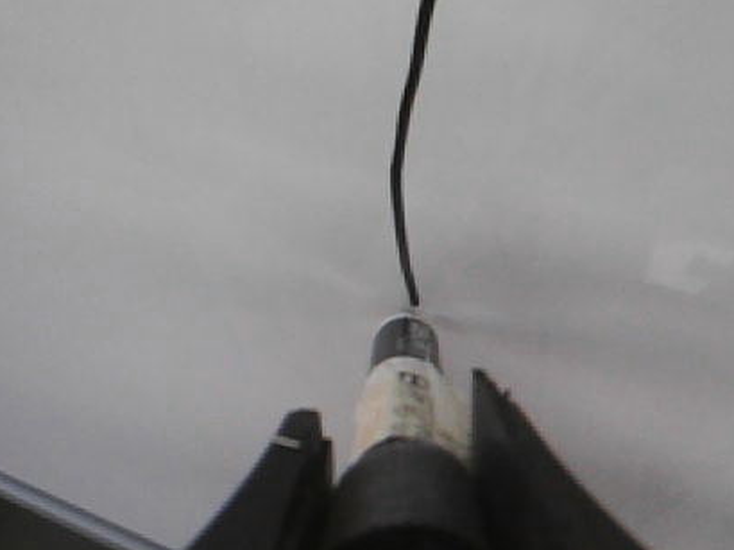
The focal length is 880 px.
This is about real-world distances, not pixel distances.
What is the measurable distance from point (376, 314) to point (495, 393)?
0.387 feet

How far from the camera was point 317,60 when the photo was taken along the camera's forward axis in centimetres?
19.3

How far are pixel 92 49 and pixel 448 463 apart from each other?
0.167m

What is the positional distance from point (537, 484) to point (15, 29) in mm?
198

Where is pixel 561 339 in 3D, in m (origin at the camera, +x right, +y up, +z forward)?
(0.046, -0.015, 0.210)

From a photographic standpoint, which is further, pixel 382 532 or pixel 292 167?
pixel 292 167

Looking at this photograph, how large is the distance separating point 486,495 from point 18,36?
0.194 meters

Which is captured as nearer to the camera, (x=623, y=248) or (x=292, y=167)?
(x=623, y=248)

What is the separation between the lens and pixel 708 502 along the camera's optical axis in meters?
0.220

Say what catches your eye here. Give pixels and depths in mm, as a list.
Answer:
- marker (405, 396): 121 mm

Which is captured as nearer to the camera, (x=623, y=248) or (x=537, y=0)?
(x=537, y=0)

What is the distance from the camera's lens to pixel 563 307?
203 millimetres

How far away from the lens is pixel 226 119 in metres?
0.216

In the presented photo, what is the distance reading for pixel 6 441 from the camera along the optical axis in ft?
1.243

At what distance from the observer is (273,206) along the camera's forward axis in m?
0.227

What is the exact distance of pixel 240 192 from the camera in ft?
0.751

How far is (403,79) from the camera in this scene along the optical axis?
0.608 feet

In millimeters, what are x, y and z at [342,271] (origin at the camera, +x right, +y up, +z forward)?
(-6, 1, 230)
